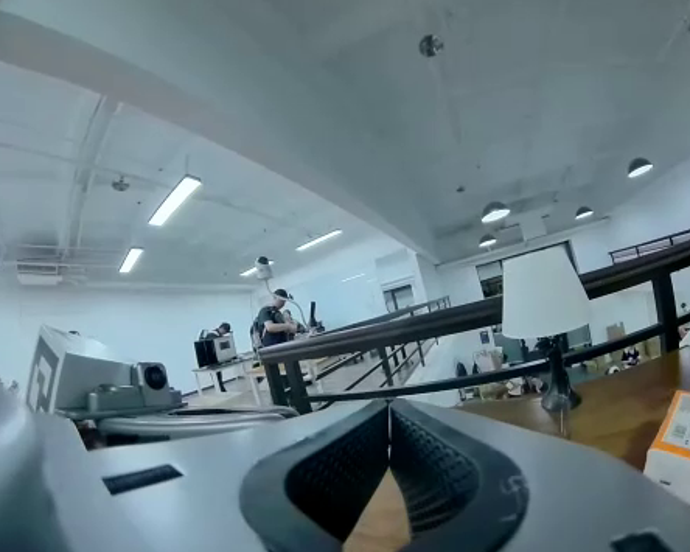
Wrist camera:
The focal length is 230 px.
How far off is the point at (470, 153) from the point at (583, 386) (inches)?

About 154.5in.

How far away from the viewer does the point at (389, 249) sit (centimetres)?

About 525.8cm.

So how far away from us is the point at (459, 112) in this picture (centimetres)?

About 253.8cm.

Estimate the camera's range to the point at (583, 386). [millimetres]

About 352mm.

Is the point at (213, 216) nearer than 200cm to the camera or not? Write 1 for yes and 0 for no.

0

